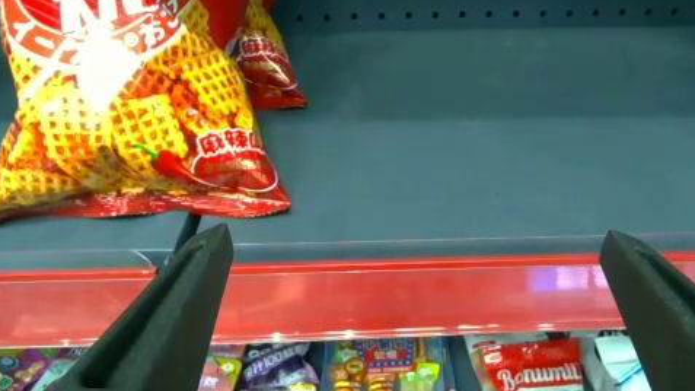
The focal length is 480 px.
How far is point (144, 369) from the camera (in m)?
0.08
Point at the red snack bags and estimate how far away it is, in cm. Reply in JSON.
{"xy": [123, 111], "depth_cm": 22.5}
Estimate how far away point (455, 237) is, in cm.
25.1
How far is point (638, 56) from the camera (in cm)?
41.2
